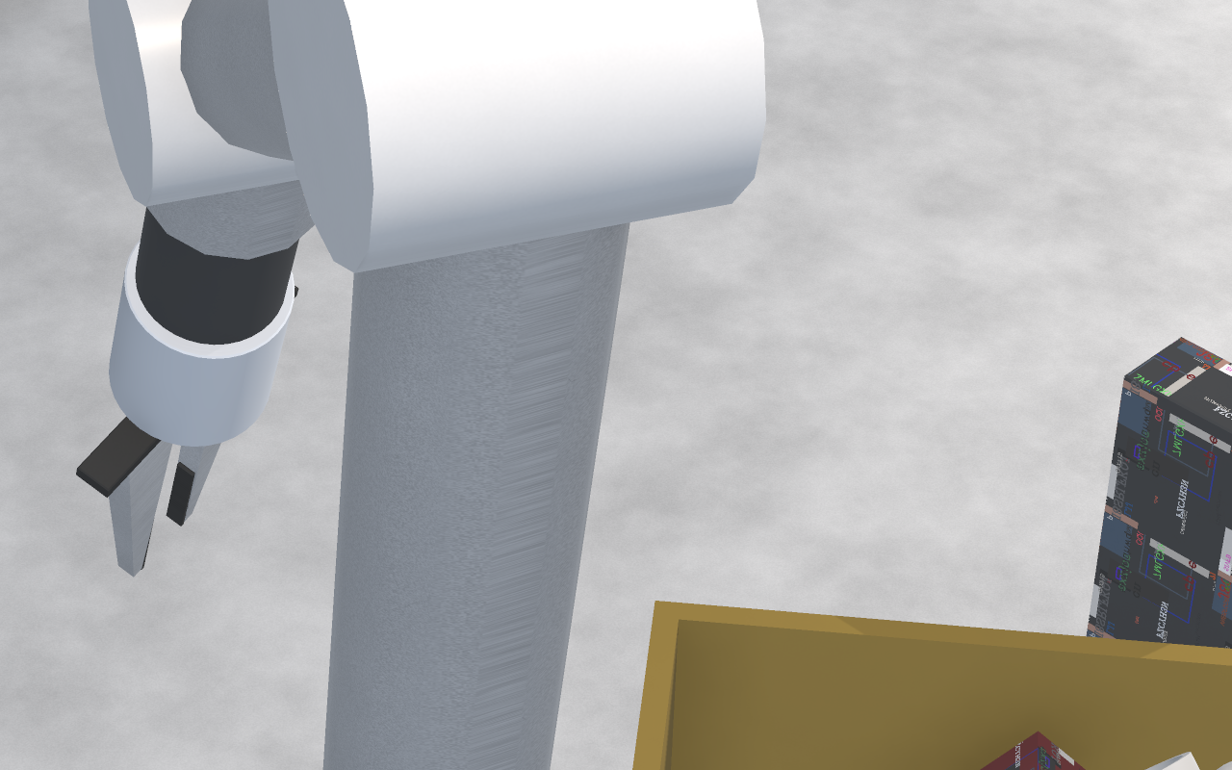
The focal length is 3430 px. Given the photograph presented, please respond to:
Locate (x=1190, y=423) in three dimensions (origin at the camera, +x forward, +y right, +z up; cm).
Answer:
(136.2, 22.8, -1.5)

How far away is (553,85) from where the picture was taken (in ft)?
2.27

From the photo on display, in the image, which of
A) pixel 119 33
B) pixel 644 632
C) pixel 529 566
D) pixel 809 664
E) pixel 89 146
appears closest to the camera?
pixel 529 566

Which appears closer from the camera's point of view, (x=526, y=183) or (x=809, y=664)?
(x=526, y=183)

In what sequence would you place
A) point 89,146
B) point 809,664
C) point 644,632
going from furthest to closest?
point 89,146, point 644,632, point 809,664

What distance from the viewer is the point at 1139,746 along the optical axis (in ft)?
4.42

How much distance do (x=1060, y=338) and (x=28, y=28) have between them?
23.99 inches

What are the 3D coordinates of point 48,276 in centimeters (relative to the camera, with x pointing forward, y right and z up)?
(171.2, -28.3, 5.4)

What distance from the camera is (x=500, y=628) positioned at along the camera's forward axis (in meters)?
0.83

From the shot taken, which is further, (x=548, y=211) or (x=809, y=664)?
(x=809, y=664)

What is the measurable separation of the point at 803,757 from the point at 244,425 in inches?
12.12

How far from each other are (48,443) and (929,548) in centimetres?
41.3

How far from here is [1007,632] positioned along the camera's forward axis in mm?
1331

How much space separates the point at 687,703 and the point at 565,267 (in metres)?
0.64

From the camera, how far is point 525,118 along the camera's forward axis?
2.275 ft

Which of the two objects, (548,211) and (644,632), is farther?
(644,632)

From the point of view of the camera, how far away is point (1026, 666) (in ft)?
4.36

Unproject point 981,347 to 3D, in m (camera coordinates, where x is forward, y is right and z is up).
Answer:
(1.685, 0.180, 0.018)

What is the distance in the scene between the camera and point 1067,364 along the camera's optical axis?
5.501 ft

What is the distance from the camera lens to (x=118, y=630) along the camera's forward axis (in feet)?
4.92

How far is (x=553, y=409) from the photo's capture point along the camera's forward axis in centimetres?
77.7

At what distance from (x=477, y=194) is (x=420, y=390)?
8.2 cm

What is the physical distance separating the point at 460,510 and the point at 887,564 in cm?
77.2
